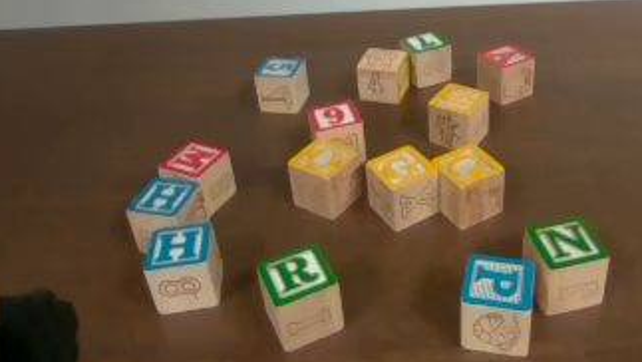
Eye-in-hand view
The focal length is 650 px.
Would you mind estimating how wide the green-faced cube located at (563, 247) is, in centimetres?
3.2
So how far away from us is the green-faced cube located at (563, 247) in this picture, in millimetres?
299
